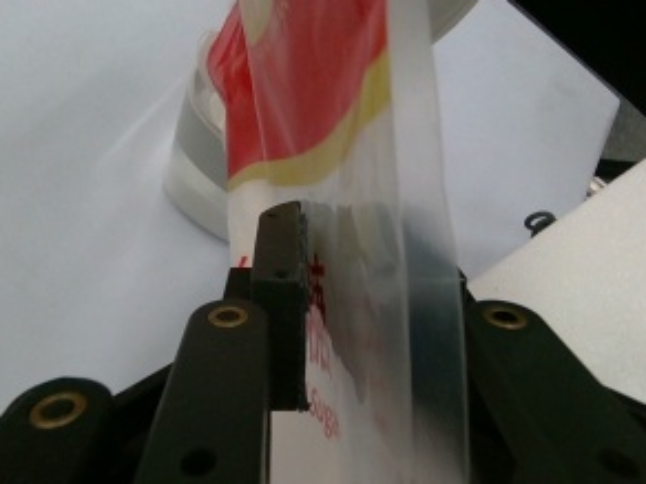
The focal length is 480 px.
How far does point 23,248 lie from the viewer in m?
0.235

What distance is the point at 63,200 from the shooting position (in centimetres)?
24.8

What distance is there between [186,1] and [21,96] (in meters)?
0.123

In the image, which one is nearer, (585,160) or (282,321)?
(282,321)

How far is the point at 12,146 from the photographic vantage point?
0.245 metres

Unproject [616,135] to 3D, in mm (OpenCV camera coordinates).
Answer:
(832, -304, 1423)

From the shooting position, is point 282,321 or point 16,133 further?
point 16,133

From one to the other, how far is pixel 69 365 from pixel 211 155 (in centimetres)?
13.1

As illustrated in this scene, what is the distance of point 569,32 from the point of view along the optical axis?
1187 millimetres

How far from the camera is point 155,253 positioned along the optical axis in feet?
0.856

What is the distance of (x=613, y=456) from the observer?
53 millimetres

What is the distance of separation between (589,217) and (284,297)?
8.4 centimetres

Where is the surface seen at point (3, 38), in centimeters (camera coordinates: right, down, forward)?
(-18.1, -11.6, 25.7)

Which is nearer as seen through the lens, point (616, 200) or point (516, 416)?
point (516, 416)

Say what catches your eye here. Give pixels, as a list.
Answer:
- film (394,193)

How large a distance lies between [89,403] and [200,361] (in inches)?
0.58

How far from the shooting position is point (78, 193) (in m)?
0.252

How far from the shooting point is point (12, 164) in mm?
243
